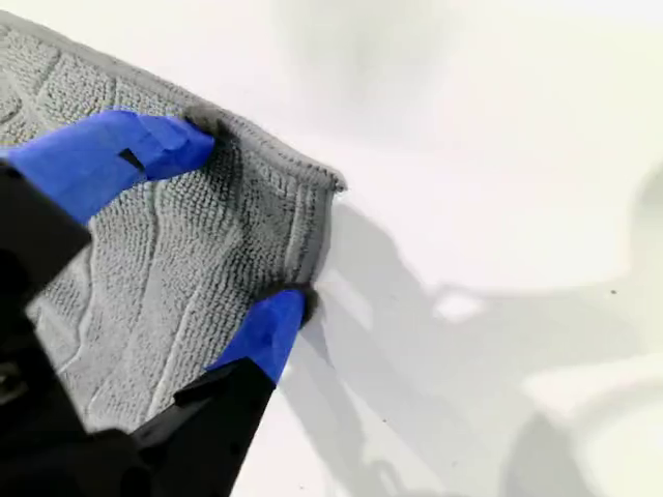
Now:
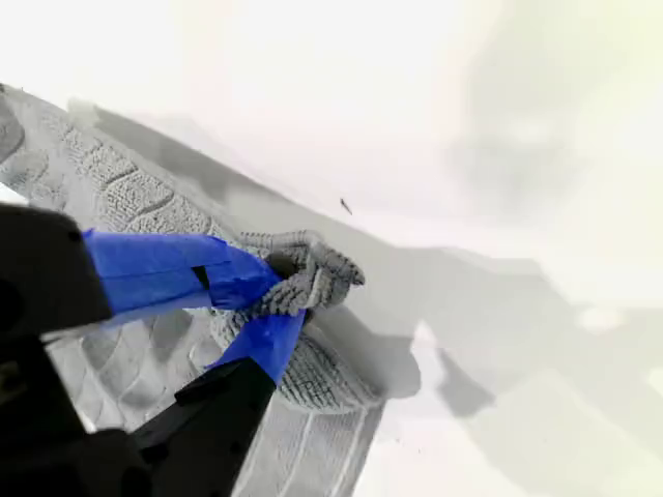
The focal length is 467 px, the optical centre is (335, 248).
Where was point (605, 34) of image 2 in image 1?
out of view
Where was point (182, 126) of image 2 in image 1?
out of view
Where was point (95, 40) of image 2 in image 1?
out of view
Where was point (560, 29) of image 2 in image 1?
out of view
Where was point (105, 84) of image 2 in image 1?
out of view
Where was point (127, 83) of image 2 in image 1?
out of view
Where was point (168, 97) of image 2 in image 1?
out of view
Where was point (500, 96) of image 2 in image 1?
out of view
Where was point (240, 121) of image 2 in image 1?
out of view
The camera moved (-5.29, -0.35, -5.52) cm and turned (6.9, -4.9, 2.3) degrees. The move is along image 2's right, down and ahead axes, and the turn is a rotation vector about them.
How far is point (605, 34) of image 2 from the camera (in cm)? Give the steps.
Match in image 1: out of view, so can't triangulate
Depth by eye ≈ 13.7 cm
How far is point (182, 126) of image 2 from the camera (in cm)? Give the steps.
Match in image 1: out of view, so can't triangulate
Depth by eye ≈ 22.7 cm
